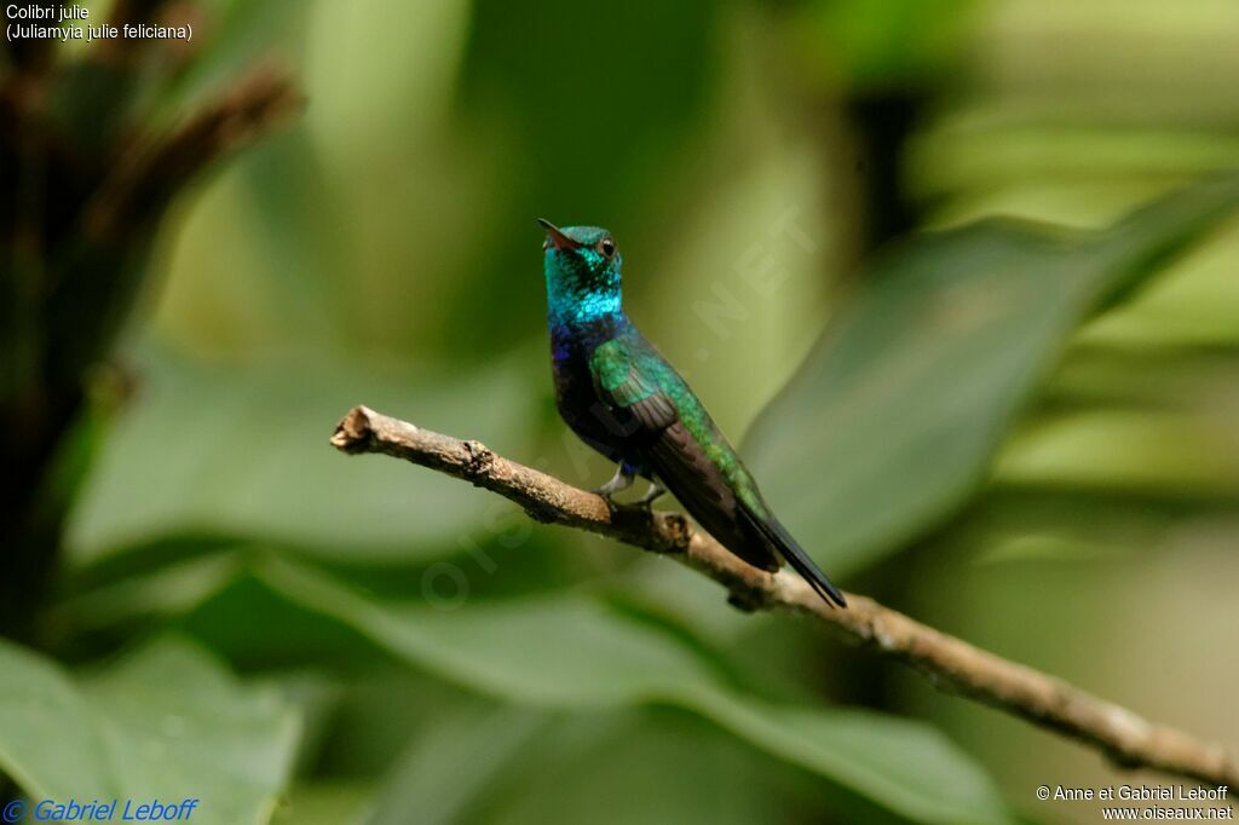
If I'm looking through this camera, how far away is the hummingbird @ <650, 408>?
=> 28.2 cm
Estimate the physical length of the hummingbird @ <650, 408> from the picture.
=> 7.1 cm
